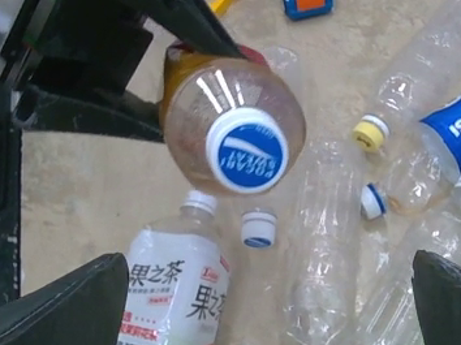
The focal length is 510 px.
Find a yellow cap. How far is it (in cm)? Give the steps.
Location: (369, 136)
Edges: (358, 125), (380, 147)
Size in pixels = sqrt((380 - 358)^2 + (147 - 125)^2) = 31 px
Real size ≈ 2.9 cm
Distance from the camera = focal length * real size / size in pixels = 510 * 2.9 / 31 = 47.7 cm
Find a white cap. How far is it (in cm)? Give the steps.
Location: (258, 233)
Edges: (259, 211), (259, 248)
Size in pixels = 248 - 211 = 37 px
Real size ≈ 3.2 cm
Distance from the camera = focal length * real size / size in pixels = 510 * 3.2 / 37 = 44.1 cm
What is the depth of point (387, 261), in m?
0.464
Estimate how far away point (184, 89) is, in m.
0.217
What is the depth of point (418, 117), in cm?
48.1
